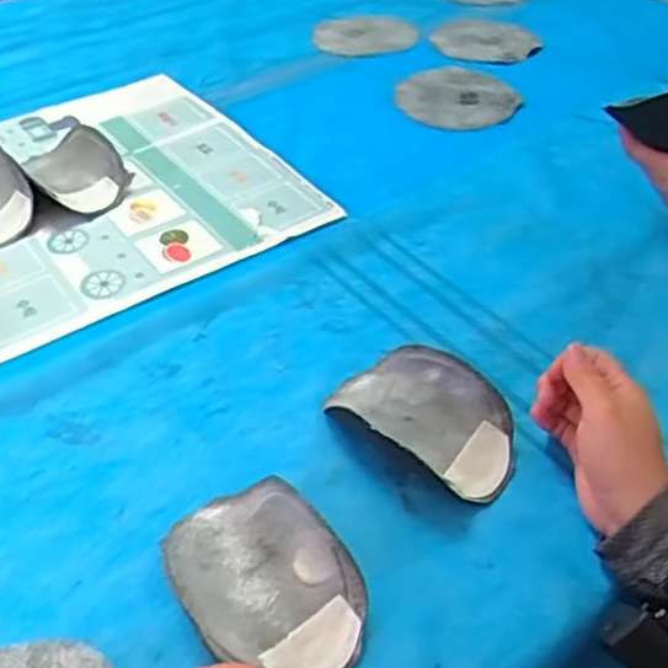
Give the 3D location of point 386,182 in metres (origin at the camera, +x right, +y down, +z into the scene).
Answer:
(0.057, -0.163, 0.875)

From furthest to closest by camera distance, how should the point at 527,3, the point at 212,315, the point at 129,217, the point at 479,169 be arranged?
the point at 527,3
the point at 479,169
the point at 129,217
the point at 212,315

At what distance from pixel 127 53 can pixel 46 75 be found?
11.2cm

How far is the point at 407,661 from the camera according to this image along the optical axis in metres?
0.48

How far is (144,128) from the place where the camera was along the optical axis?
0.95 metres

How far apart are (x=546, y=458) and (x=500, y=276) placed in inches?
8.46

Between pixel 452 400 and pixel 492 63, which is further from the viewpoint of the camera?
pixel 492 63

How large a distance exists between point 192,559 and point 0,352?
0.28m

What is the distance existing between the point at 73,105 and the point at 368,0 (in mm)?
573

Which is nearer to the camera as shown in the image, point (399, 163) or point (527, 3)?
point (399, 163)

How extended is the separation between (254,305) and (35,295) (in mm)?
196

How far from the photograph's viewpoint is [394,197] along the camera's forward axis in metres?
0.85

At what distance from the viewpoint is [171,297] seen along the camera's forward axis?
716 mm

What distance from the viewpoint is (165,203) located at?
0.83 m

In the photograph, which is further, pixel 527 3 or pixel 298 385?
pixel 527 3

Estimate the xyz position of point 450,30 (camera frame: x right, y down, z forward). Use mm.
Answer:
(174, -452, 1208)

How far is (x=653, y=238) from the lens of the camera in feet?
2.65

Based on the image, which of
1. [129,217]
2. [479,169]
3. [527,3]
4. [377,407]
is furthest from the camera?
[527,3]

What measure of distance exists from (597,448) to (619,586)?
0.09 metres

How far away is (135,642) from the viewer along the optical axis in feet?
1.58

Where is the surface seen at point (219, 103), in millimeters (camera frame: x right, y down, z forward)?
(-141, -285, 999)

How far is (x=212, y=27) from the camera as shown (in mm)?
1157

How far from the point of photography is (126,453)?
23.27 inches
